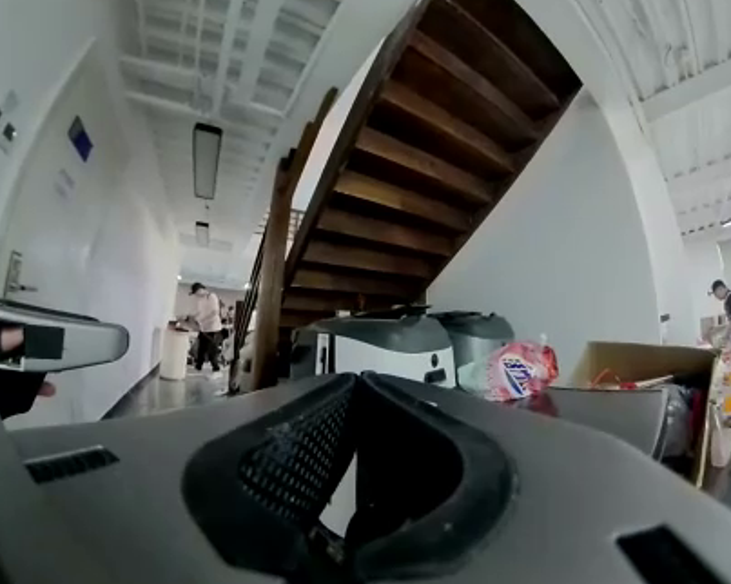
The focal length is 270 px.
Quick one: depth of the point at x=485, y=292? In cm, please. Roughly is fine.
Roughly 203cm from the viewpoint.
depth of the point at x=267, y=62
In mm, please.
1346mm, roughly.
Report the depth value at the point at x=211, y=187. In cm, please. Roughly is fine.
Its depth is about 243cm.
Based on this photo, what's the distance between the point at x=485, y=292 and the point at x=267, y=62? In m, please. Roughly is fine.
Somewhere around 2.28m.
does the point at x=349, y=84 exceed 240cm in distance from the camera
No.
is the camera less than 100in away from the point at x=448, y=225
Yes.
